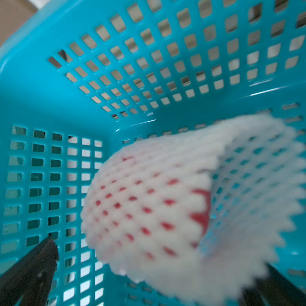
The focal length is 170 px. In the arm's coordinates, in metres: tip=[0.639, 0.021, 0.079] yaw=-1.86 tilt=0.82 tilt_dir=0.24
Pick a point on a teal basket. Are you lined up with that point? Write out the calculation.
Teal basket: pixel (38, 87)
Spot straight below the gripper: (171, 228)
Offset right in the image ≈ -0.073 m
Offset up in the image ≈ 0.099 m
Image right, in the arm's axes = (cos(yaw), sin(yaw)) = (cos(-1.86), sin(-1.86)) = (-0.285, -0.958)
Image up, in the arm's axes = (-sin(yaw), cos(yaw)) = (0.958, -0.285)
Move = offset right · image right + offset up · image up = -0.073 · (-0.285, -0.958) + 0.099 · (0.958, -0.285) = (0.116, 0.042) m
Target = tip + move = (0.639, 0.021) + (0.116, 0.042) = (0.755, 0.063) m
Length of the move = √(0.116² + 0.042²) = 0.123 m
Lined up (within 0.02 m)? 0.123 ≥ 0.02, so no
